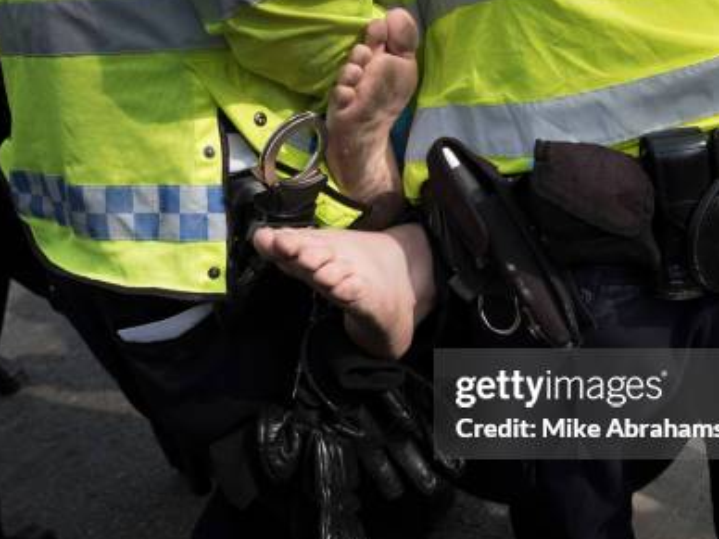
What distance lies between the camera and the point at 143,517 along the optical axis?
2386 millimetres

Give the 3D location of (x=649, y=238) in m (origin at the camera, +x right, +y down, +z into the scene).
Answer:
(0.35, -0.04, 1.07)

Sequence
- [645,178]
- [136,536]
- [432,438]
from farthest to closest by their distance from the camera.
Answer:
[136,536], [432,438], [645,178]

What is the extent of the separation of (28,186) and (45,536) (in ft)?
4.01

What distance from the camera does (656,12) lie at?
3.39 feet

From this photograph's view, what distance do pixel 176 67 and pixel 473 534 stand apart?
1.54m

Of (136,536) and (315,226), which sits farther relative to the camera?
(136,536)

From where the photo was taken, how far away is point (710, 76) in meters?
1.05

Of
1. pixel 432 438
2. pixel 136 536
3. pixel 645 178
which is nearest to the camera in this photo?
pixel 645 178

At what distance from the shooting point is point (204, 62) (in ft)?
3.83

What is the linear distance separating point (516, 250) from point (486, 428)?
0.32 metres

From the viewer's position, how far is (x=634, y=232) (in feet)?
3.41

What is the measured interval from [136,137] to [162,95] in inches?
2.7

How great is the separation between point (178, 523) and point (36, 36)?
1.55 meters

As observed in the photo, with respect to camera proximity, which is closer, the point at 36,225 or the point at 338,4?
the point at 338,4

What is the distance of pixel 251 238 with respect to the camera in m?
1.18

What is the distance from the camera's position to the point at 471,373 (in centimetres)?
125

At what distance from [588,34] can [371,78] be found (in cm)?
27

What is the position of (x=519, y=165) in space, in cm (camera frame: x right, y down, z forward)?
(20, -13, 109)

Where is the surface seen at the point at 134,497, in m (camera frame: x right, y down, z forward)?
(-0.65, 0.65, 2.47)

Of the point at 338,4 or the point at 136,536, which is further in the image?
the point at 136,536

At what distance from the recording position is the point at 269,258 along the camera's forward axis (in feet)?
3.54

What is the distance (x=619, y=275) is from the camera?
1112 mm
